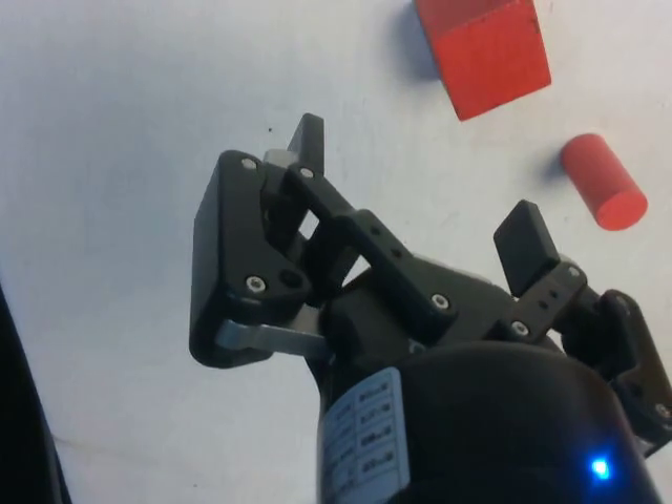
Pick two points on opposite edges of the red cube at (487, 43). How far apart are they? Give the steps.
True size ≈ 4.9 cm
Edges: (435, 61), (538, 27)
Size in the image = √((538 - 435)² + (61 - 27)²) = 108 px
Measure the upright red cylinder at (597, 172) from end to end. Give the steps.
True size ≈ 6.7 cm
Edges: (575, 137), (632, 226)
Size in the image = √((632 - 575)² + (226 - 137)²) = 106 px
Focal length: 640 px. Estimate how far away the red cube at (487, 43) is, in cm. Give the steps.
Distance from the camera = focal length × true size / size in the image = 640 × 4.9 / 108 = 29.0 cm
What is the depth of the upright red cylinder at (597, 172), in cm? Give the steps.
Distance from the camera = focal length × true size / size in the image = 640 × 6.7 / 106 = 40.5 cm
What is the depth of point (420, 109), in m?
0.380
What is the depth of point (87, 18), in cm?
33.2
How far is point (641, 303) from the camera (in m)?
0.515
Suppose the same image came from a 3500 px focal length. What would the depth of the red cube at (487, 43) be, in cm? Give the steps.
Distance from the camera = focal length × true size / size in the image = 3500 × 4.9 / 108 = 158.8 cm
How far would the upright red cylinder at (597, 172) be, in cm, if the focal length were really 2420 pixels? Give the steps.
Distance from the camera = focal length × true size / size in the image = 2420 × 6.7 / 106 = 153.0 cm
